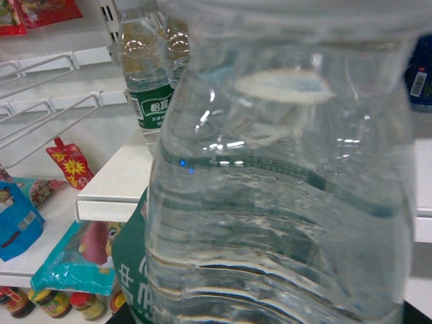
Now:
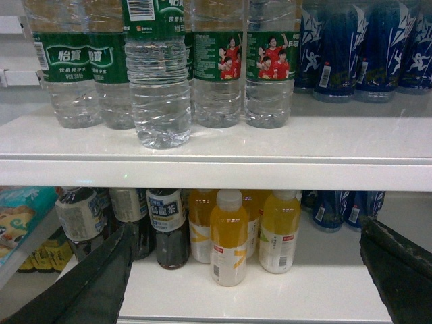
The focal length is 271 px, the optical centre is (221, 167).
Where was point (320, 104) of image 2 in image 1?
[410, 115]
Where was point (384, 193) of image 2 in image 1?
out of view
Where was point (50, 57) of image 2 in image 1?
[145, 110]
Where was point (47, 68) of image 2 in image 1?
[142, 118]
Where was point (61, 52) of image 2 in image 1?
[152, 104]
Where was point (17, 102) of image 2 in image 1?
[110, 116]
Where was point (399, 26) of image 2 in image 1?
out of view
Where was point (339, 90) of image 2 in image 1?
out of view
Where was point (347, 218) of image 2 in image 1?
out of view
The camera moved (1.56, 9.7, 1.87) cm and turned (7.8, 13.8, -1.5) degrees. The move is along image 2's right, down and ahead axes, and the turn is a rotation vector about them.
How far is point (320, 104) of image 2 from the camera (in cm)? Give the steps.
In image 1: (410, 115)
Lens distortion: small
With the camera's turn undone = (410, 115) rotated by (-7.8, -13.8, 1.5) degrees = (324, 160)
Shift in y = 160 - 104 = 56 px
Pixels from centre = 160 - 167 = -7 px
Depth = (focal length · move down - pixels from centre · move ahead) / shift = (271 · 9.7 - (-7) · 1.87) / 56 = (2628.7 - (-13.09)) / 56 = 2641.79 / 56 = 47.2 cm
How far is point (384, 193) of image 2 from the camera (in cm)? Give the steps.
In image 1: out of view, so can't triangulate
Estimated depth ≈ 58.9 cm
